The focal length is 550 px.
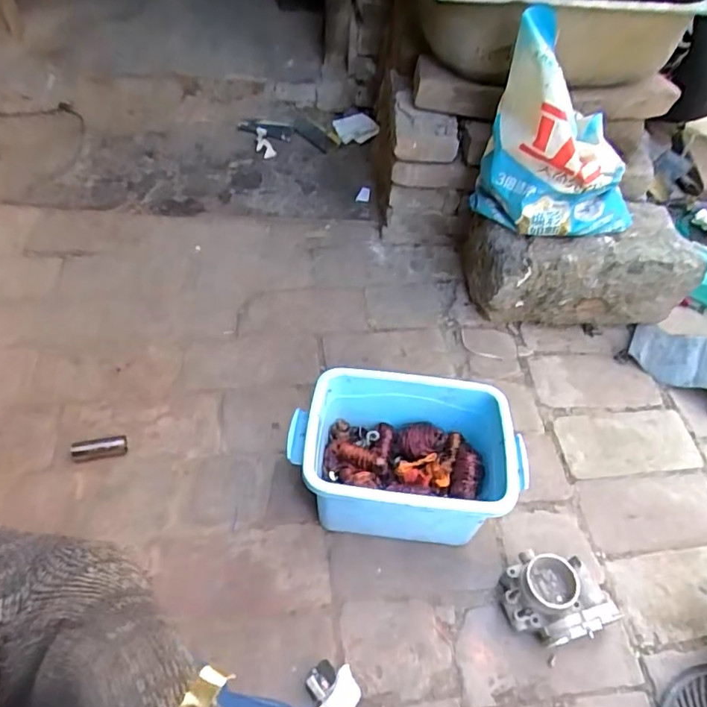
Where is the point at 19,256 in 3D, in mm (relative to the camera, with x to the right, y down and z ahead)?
(-657, -191, 1088)

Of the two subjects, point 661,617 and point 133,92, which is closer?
point 661,617

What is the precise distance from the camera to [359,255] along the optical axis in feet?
3.68

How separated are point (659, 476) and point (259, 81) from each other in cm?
119.8

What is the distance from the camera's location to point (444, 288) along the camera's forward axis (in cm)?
107.7

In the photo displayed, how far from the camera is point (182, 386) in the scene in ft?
3.03

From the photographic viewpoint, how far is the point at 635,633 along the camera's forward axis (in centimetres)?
71.9

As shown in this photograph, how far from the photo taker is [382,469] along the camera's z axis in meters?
0.76

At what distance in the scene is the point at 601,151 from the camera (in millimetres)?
805

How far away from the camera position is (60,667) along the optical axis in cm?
12.6

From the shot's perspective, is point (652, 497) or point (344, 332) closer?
point (652, 497)

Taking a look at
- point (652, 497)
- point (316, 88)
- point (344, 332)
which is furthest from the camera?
point (316, 88)

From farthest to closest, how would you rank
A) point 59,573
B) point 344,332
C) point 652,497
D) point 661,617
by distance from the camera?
1. point 344,332
2. point 652,497
3. point 661,617
4. point 59,573

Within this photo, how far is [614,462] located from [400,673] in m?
0.46

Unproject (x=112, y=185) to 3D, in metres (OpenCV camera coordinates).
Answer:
(-0.535, -0.373, 1.226)

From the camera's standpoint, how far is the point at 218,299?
1057 mm

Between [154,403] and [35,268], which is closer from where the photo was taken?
[154,403]

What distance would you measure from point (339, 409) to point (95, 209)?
0.76 meters

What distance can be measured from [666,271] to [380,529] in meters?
0.62

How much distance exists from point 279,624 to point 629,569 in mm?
486

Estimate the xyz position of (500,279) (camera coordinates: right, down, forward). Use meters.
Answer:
(0.243, -0.123, 0.918)

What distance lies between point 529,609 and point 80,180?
1207 mm

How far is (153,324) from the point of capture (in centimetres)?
100.7
